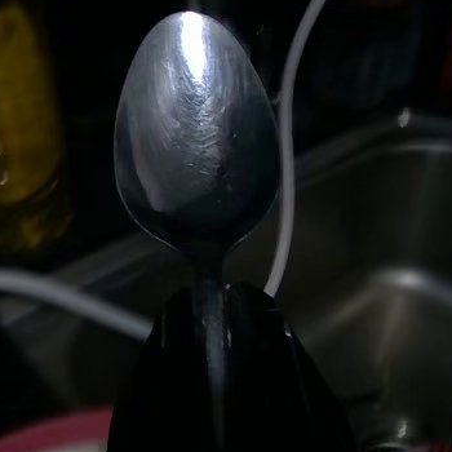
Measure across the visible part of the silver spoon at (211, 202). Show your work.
Actual size ~ 3.3 cm
Edge pixels: (126, 207), (273, 199)
Apparent size = sqrt((273 - 126)**2 + (207 - 199)**2) = 147 px
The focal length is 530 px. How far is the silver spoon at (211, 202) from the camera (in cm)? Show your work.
Distance = focal length * actual size / apparent size = 530 * 3.3 / 147 = 11.9 cm
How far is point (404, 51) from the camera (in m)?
0.61
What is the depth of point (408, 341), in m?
0.58
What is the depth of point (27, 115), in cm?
36.4
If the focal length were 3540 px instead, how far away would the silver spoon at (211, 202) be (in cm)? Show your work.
Distance = focal length * actual size / apparent size = 3540 * 3.3 / 147 = 79.5 cm
